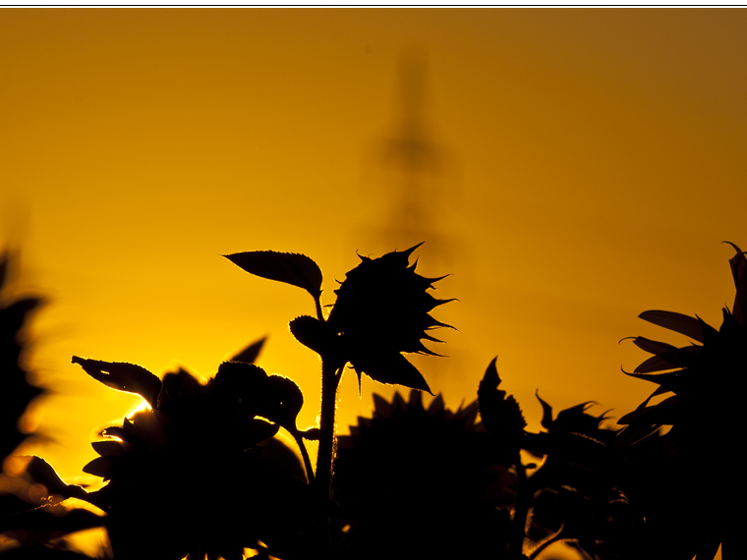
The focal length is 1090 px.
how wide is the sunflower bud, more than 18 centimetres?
No.
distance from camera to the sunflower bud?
79.2 centimetres.
